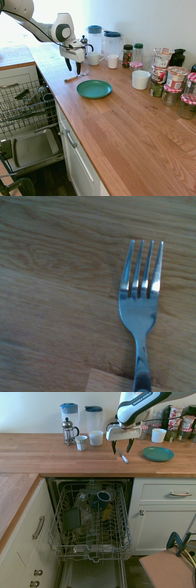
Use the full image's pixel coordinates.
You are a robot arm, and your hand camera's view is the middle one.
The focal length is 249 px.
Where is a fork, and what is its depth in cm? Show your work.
Location: (140, 309)
Endpoints: (120, 314), (156, 317)
Size in the image = sqrt((156 - 120)**2 + (317 - 314)**2) = 36 px
True size ~ 2.6 cm
Distance = focal length * true size / size in the image = 249 * 2.6 / 36 = 18.0 cm
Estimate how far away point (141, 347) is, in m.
0.173
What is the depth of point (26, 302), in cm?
19.2
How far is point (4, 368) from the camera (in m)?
0.182
